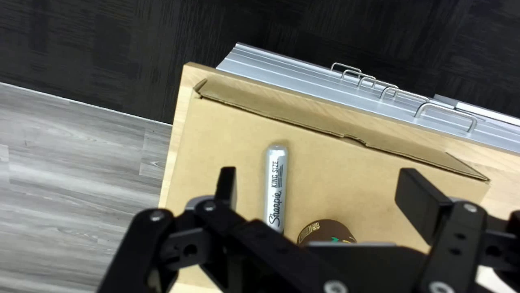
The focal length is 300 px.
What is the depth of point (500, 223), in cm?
11.5
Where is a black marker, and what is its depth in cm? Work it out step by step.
Position in the image: (276, 189)
Opposite edges: (265, 188), (285, 189)
Size in pixels = sqrt((285 - 265)^2 + (189 - 188)^2) = 20 px
True size: about 2.0 cm
Distance = focal length * true size / size in pixels = 300 * 2.0 / 20 = 30.0 cm
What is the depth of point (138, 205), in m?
1.416
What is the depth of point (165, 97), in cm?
122.6
